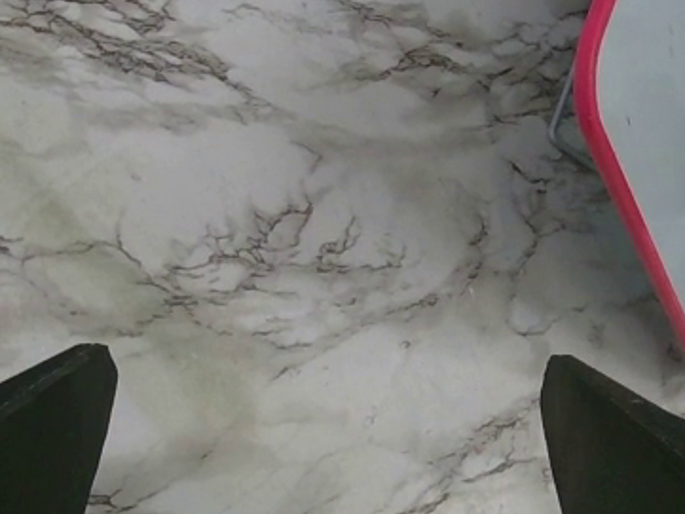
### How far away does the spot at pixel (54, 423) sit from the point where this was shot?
I'd estimate 121 mm.

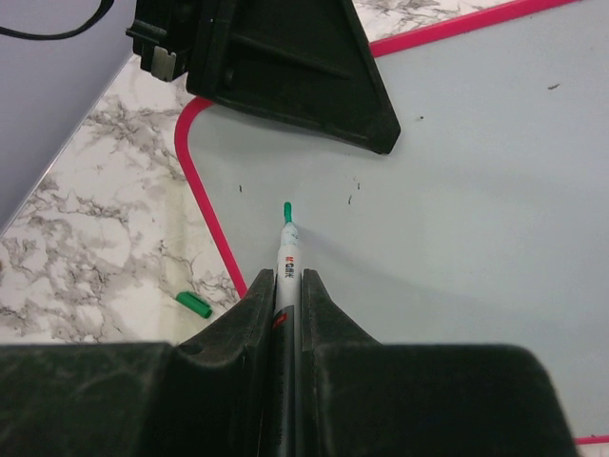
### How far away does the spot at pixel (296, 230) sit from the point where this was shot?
I'd estimate 177 mm.

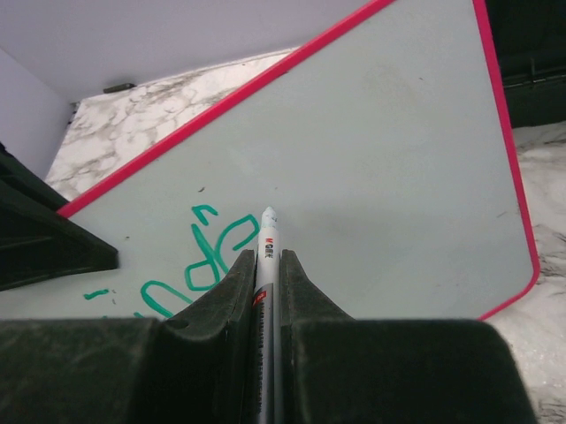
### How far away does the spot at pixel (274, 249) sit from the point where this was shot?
I'd estimate 143 mm.

